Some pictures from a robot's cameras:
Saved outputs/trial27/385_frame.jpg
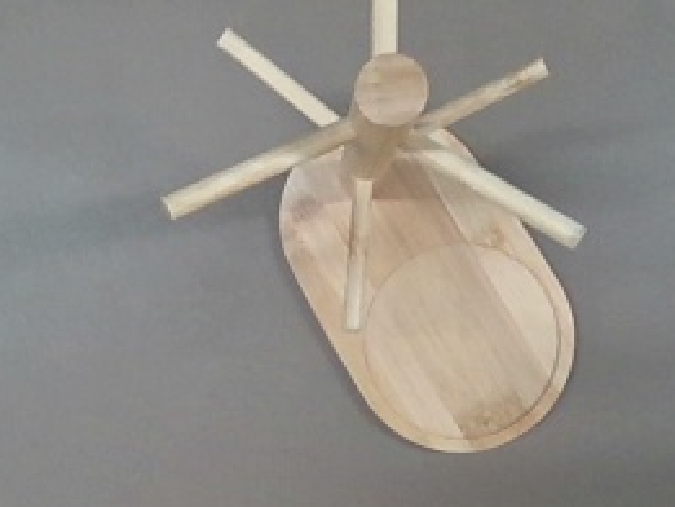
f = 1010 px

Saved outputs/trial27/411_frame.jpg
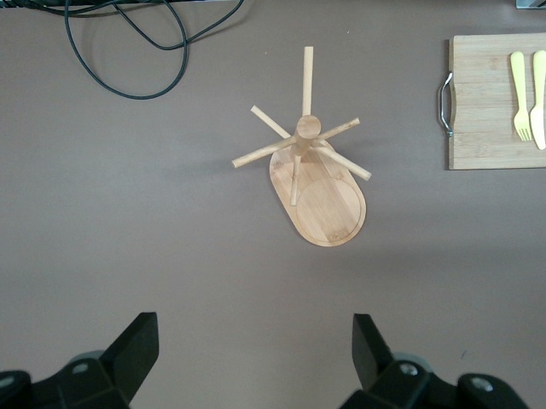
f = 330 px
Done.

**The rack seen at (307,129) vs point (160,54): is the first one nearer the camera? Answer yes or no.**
Yes

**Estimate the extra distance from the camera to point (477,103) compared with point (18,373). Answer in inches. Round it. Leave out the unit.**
19

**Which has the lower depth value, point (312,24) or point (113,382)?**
point (113,382)

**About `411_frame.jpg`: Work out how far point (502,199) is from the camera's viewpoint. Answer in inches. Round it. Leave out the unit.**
24

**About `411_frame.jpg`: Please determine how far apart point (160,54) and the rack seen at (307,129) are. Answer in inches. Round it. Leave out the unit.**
17

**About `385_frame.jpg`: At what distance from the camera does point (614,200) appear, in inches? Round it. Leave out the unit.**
25

